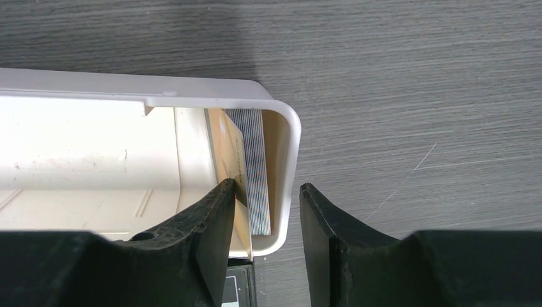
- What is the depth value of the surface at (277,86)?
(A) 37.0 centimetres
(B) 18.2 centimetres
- B
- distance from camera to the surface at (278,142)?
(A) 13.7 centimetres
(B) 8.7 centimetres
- A
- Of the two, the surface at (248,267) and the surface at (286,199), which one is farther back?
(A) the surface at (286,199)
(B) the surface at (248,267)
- B
